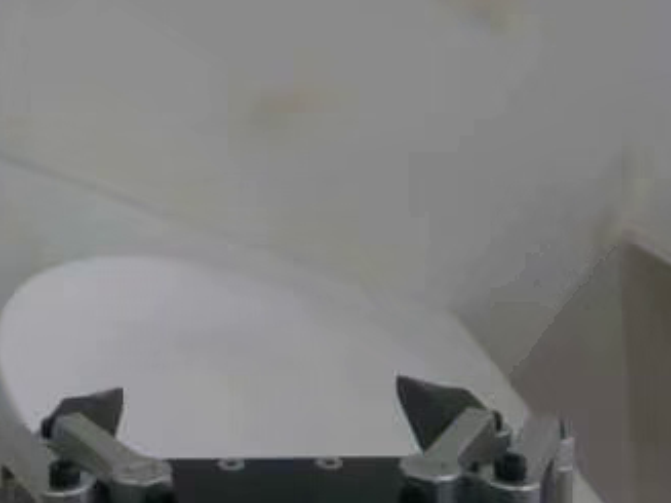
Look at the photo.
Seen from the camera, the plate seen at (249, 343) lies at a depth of 19 inches.
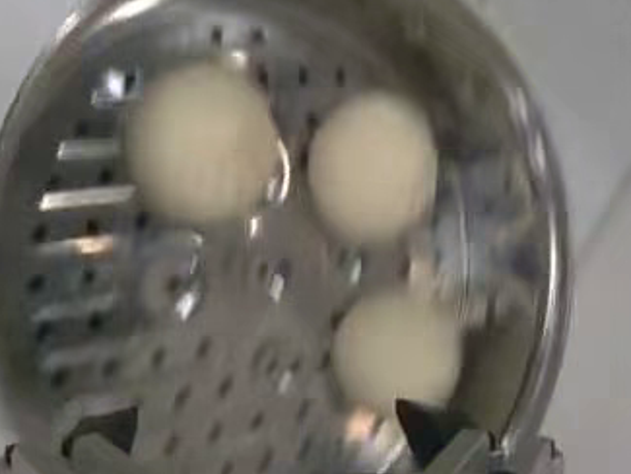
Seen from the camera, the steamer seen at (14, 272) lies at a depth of 11 inches.
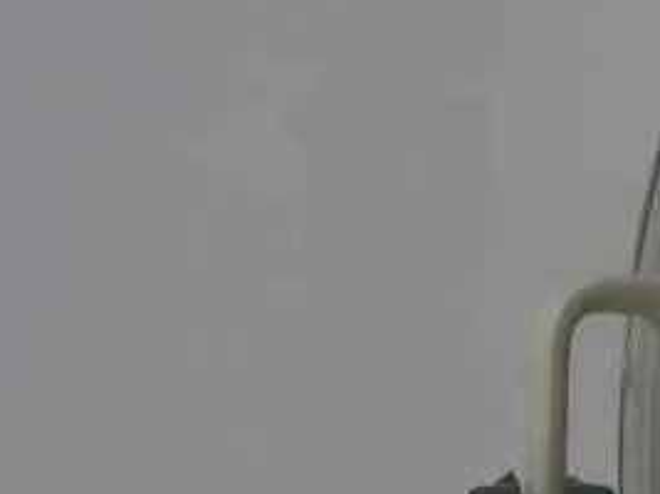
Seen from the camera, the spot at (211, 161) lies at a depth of 21 inches.
